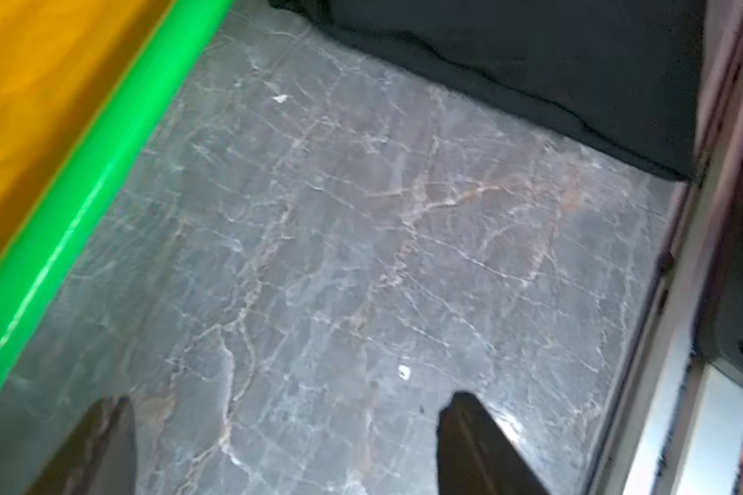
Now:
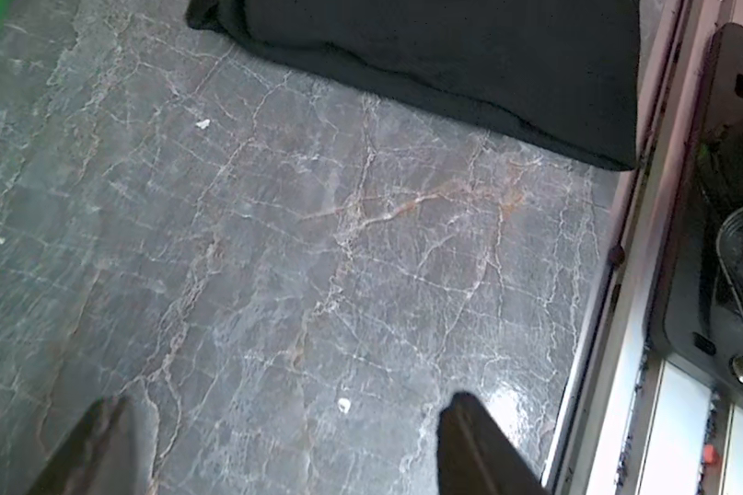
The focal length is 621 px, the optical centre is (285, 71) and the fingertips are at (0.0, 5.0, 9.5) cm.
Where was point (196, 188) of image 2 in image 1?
[272, 157]
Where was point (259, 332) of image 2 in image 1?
[327, 297]
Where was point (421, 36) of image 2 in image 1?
[493, 34]
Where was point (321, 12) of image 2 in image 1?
[403, 2]
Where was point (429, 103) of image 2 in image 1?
[495, 99]
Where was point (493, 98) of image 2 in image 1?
[559, 100]
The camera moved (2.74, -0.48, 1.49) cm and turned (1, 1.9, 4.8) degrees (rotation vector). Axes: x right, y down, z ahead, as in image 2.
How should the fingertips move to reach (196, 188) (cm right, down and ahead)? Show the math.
In image 1: (272, 157)
Lens distortion: small
Without the rotation = (272, 157) rotated by (-1, -1.9, -4.8) degrees = (259, 170)
Disparity in x = 259 − 196 = 63 px
Pixels from centre = 259 − 285 = -26 px
Depth = (focal length × move right − pixels from centre × move ahead) ÷ disparity = (621 × 2.74 − (-26) × 1.49) ÷ 63 = (1701.54 − (-38.74)) ÷ 63 = 1740.28 ÷ 63 = 27.6 cm
Right of the camera ≈ -4.0 cm
Down from the camera ≈ 4.8 cm
From the fingertips = (right, down, depth) − fingertips = (-4.0, 4.8, 27.6) − (0.0, 5.0, 9.5) = (-4.0, -0.2, 18.1) cm
Between the fingers? no
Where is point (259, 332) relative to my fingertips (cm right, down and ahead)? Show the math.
In image 1: (327, 297)
Lens distortion: small
Without the rotation = (327, 297) rotated by (-1, -1.9, -4.8) degrees = (326, 305)
Disparity in x = 326 − 259 = 67 px
Pixels from centre = 326 − 285 = 41 px
Depth = (focal length × move right − pixels from centre × move ahead) ÷ disparity = (621 × 2.74 − 41 × 1.49) ÷ 67 = (1701.54 − 61.09) ÷ 67 = 1640.45 ÷ 67 = 24.5 cm
Right of the camera ≈ -1.0 cm
Down from the camera ≈ 9.6 cm
From the fingertips = (right, down, depth) − fingertips = (-1.0, 9.6, 24.5) − (0.0, 5.0, 9.5) = (-1.0, 4.6, 15.0) cm
Between the fingers? no
